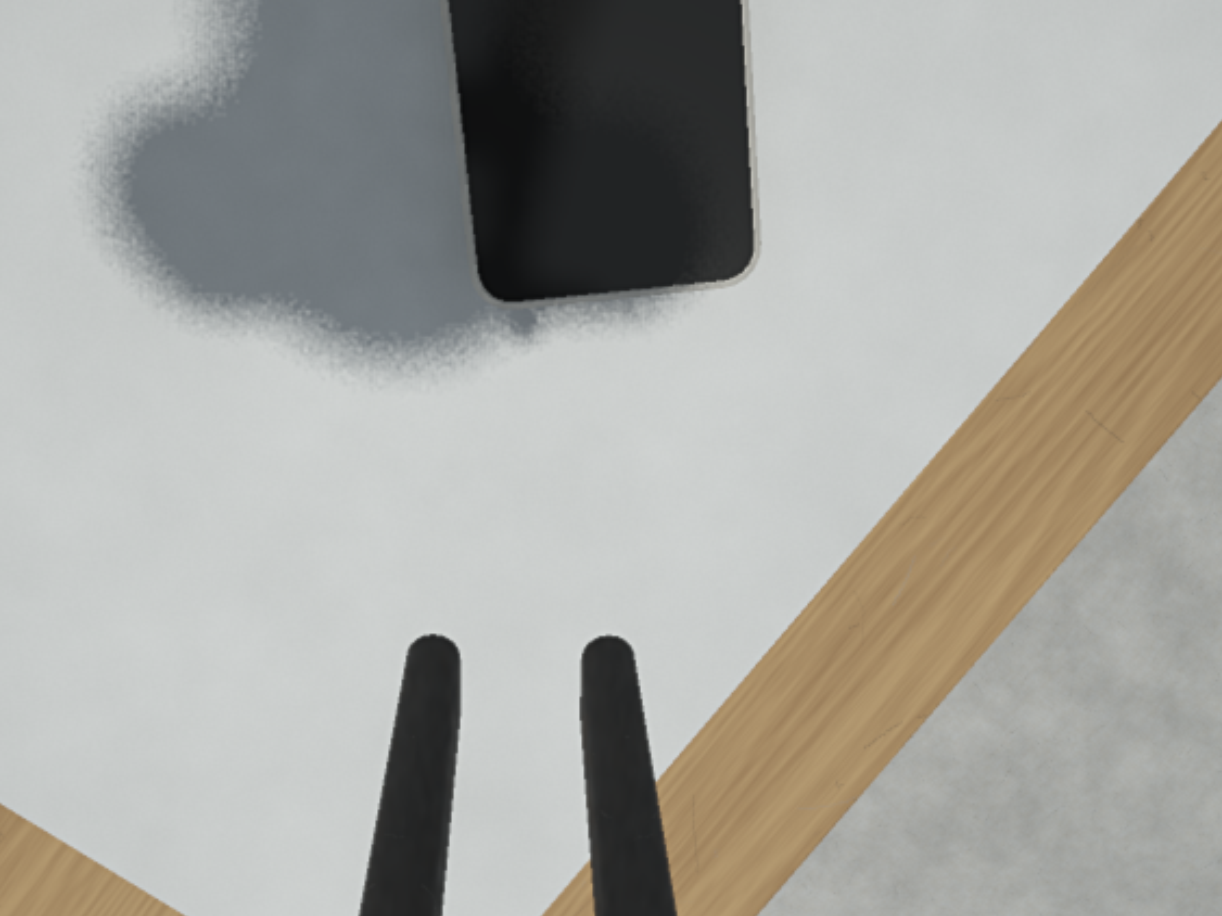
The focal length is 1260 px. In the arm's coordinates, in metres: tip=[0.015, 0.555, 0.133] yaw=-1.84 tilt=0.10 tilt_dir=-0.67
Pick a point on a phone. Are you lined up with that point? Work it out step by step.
Phone: at (600, 103)
Going straight down, the gripper lands at: (501, 440)
Error right in the picture ≈ 0.021 m
Error up in the picture ≈ 0.081 m
Picture right, in the arm's axes = (cos(yaw), sin(yaw)) = (cos(-1.84), sin(-1.84)) = (-0.266, -0.964)
Picture up, in the arm's axes = (-sin(yaw), cos(yaw)) = (0.964, -0.266)
Move = error right × picture right + error up × picture up = 0.021 × (-0.266, -0.964) + 0.081 × (0.964, -0.266) = (0.072, -0.042) m
New position = tip + move = (0.015, 0.555) + (0.072, -0.042) = (0.087, 0.513) m
Length of the move = √(0.072² + (-0.042)²) = 0.083 m
Lined up (within 0.02 m)? 0.083 ≥ 0.02, so no
